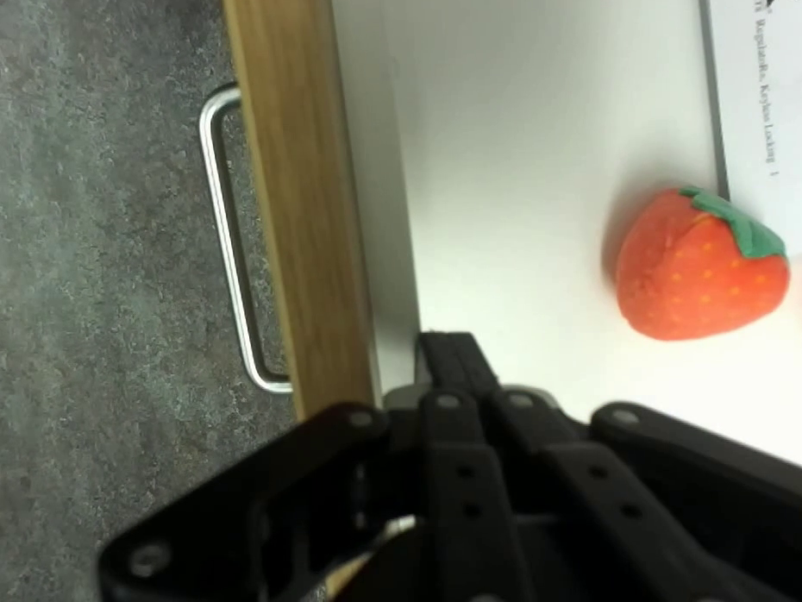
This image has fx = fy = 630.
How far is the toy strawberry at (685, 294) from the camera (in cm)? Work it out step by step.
Real span ≈ 4.9 cm
Endpoints: (657, 339), (738, 213)
Apparent span = √((738 − 657)² + (339 − 213)²) = 150 px
Depth = focal length × real span / apparent span = 630 × 4.9 / 150 = 20.6 cm
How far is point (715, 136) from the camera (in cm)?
22.9
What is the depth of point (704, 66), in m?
0.222
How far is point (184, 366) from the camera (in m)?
1.104
